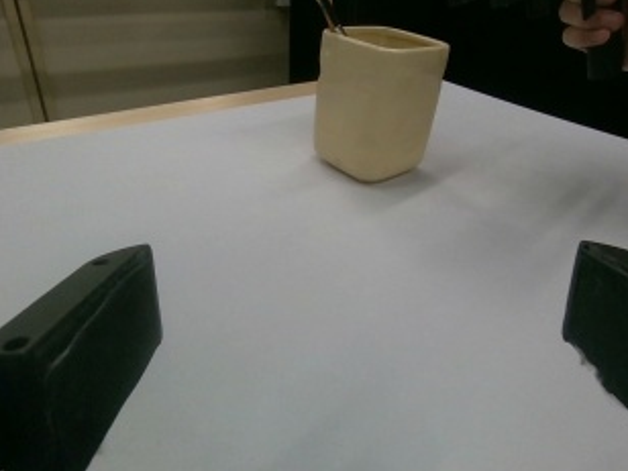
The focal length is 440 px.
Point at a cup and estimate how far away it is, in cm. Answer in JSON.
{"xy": [382, 62], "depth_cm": 31.7}
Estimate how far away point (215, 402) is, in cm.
19.1
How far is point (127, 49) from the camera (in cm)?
141.3
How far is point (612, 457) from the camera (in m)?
0.19
